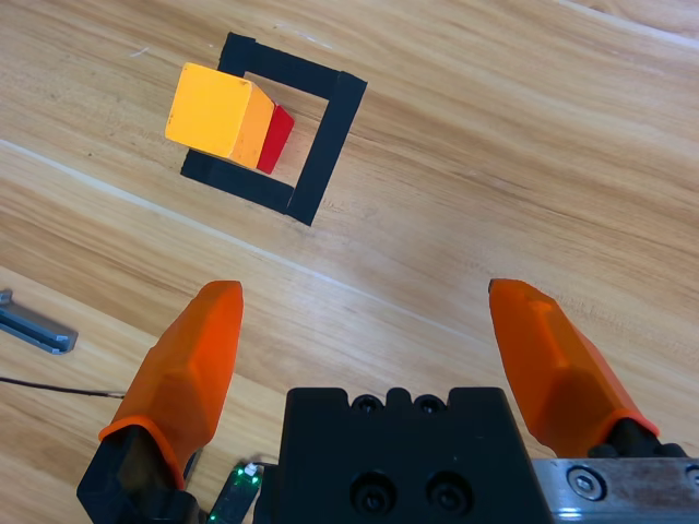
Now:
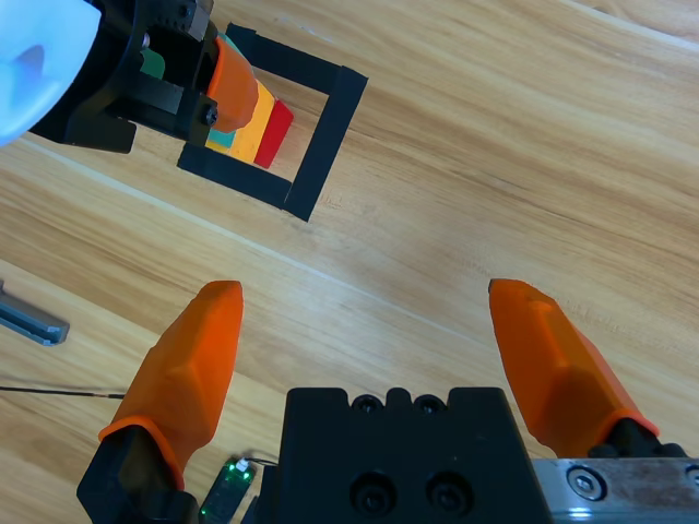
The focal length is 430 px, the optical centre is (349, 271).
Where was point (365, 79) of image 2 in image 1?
[364, 83]
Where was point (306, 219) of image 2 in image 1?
[309, 224]
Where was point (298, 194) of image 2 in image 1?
[301, 199]
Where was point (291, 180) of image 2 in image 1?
[293, 185]
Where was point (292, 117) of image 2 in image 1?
[292, 123]
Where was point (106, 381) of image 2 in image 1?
[114, 388]
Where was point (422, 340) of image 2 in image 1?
[426, 341]
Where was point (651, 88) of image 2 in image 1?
[649, 86]
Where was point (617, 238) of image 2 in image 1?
[620, 235]
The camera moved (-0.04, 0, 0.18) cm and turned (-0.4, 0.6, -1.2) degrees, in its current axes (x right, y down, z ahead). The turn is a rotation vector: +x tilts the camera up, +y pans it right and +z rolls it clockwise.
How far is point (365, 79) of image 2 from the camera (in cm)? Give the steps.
In image 1: (364, 83)
Lens distortion: small
With the camera's turn undone = (364, 83) rotated by (0.4, -0.6, 1.2) degrees = (364, 80)
Disparity in x = 364 - 365 = -1 px, too small to triangulate
Depth ≈ 28.0 cm
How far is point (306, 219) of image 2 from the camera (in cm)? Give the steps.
In image 1: (309, 224)
Lens distortion: small
With the camera's turn undone = (309, 224) rotated by (0.4, -0.6, 1.2) degrees = (305, 220)
Disparity in x = 305 - 306 = -1 px, too small to triangulate
Depth ≈ 29.3 cm
